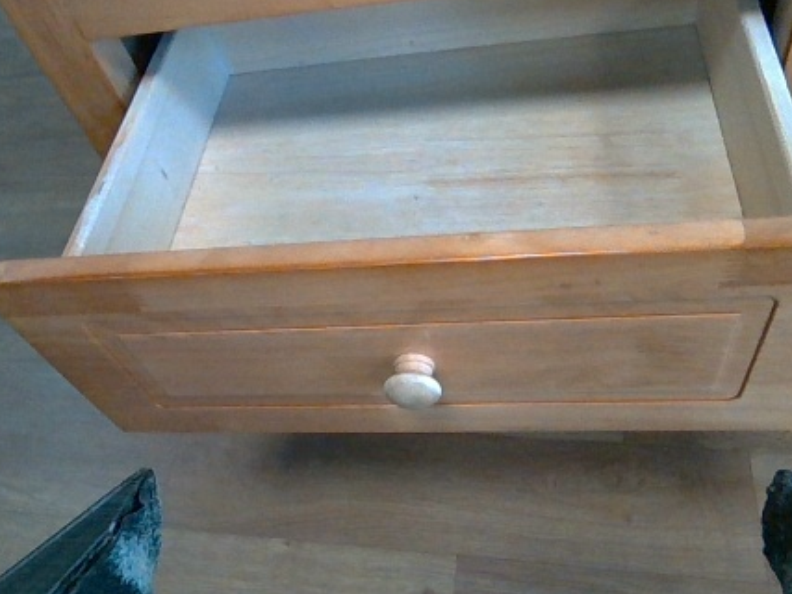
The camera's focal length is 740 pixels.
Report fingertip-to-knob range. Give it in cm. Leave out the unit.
21.6
